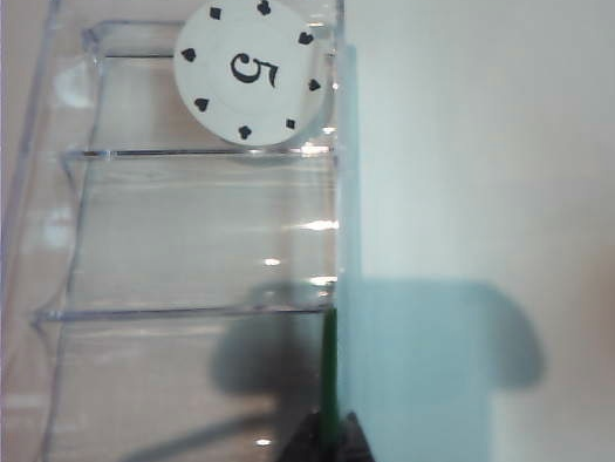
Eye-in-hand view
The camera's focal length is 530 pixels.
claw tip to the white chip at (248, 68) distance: 91 millimeters.
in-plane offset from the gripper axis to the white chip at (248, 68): Left: 28 millimeters / up: 39 millimeters.
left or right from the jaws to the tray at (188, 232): Left.
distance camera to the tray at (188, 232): 145 millimeters.
